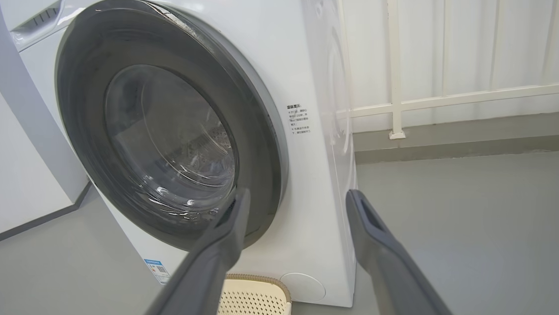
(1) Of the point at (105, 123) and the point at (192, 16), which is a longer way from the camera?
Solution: The point at (105, 123).
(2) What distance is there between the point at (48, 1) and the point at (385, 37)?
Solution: 1046 millimetres.
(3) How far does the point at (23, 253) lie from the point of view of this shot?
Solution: 1208 millimetres.
